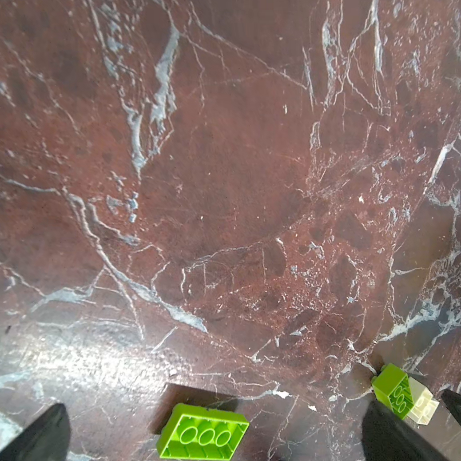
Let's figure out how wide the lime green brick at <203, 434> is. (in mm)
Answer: Somewhere near 39 mm.
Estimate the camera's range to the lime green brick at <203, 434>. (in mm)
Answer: Depth: 218 mm.
